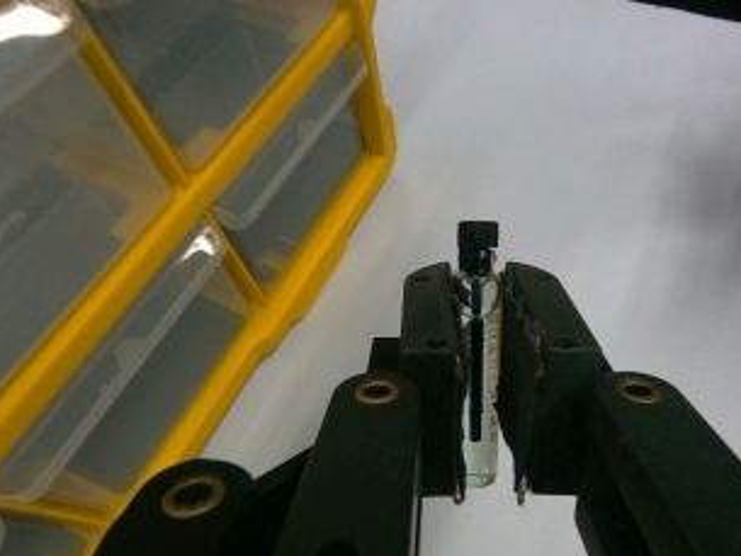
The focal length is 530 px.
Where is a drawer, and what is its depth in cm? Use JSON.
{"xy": [40, 188], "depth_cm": 15.1}
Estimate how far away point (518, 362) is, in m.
0.086
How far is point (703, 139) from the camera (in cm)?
36.1
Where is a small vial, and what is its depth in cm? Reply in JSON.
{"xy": [479, 290], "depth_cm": 8.8}
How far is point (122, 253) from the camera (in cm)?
18.7
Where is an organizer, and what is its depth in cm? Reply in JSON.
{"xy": [154, 139], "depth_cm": 17.7}
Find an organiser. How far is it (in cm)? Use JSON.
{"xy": [20, 479], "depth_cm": 16.9}
